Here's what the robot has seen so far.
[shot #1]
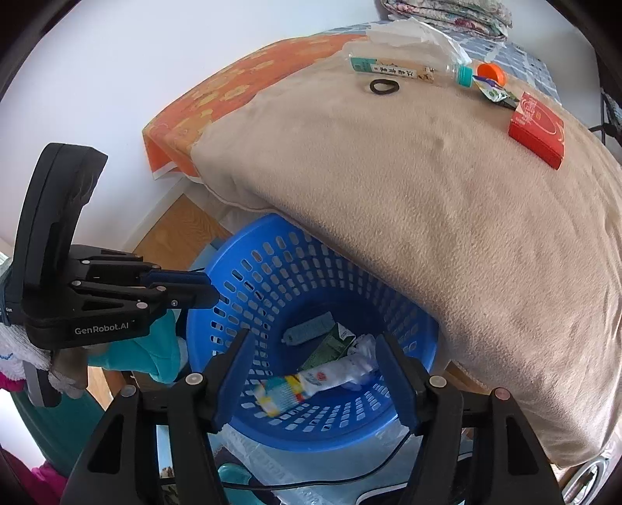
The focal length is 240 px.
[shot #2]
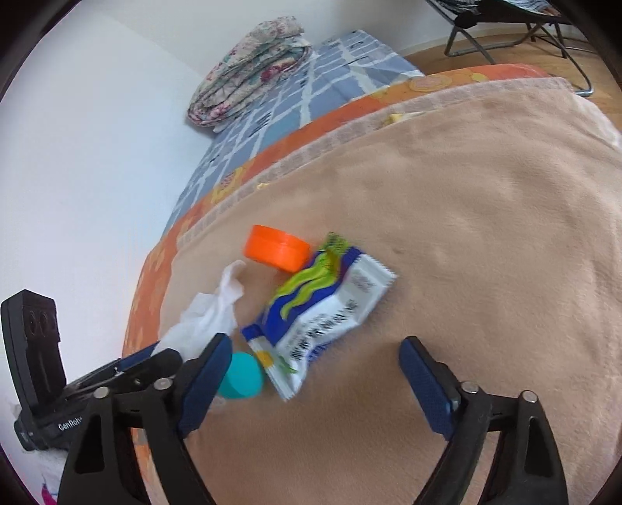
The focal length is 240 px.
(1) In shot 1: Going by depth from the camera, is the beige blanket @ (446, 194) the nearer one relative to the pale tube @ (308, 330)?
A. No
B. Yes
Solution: B. Yes
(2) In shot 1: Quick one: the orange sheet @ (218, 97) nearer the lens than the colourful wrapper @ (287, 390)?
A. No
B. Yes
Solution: A. No
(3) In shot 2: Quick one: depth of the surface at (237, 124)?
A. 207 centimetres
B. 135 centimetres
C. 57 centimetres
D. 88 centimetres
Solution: D. 88 centimetres
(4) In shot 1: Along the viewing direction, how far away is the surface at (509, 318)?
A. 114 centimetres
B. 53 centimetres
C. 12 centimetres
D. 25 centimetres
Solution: C. 12 centimetres
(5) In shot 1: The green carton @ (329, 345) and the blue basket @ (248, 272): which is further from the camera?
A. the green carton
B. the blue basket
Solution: A. the green carton
